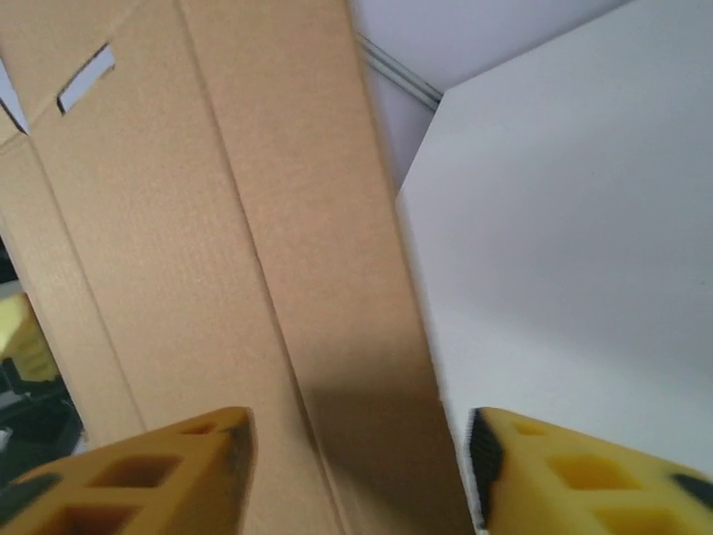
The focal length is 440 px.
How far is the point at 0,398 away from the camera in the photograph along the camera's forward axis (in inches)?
10.99

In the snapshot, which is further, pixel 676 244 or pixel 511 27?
pixel 511 27

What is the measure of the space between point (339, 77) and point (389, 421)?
0.217 ft

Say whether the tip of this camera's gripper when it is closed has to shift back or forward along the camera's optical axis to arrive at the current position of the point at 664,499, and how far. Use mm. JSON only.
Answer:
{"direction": "back", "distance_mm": 36}

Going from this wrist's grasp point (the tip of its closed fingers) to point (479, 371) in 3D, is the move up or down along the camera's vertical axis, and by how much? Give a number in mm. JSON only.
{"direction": "down", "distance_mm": 73}

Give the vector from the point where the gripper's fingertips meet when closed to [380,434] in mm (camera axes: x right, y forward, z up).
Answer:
(3, -3, 1)

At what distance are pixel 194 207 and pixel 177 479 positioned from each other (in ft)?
0.219

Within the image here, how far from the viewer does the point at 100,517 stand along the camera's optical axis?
0.198 ft

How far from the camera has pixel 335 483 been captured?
104 mm

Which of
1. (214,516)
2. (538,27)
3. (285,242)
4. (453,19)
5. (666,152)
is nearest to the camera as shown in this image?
(214,516)

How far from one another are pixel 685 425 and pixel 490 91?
559mm

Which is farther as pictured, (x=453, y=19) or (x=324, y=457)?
(x=453, y=19)

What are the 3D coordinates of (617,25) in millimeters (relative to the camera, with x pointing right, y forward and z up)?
(293, 487, 273)

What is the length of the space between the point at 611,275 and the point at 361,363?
34.5cm

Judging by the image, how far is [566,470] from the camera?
0.233ft

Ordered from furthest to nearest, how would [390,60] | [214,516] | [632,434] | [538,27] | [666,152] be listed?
[390,60] > [538,27] > [666,152] > [632,434] > [214,516]

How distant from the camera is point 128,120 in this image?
0.383 ft

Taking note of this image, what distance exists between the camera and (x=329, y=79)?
0.250 feet

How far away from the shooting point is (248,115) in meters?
0.090

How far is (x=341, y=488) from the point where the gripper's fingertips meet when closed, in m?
0.020

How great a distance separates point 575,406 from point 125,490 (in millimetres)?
356

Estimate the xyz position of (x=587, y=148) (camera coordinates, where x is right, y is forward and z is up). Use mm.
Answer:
(237, 447, 122)

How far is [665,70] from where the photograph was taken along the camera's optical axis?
403 millimetres

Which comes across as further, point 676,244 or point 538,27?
point 538,27

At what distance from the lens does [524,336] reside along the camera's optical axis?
41.8cm

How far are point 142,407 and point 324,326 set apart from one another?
0.114 m

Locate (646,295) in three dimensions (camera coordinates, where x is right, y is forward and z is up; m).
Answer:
(0.219, 0.328, -0.022)
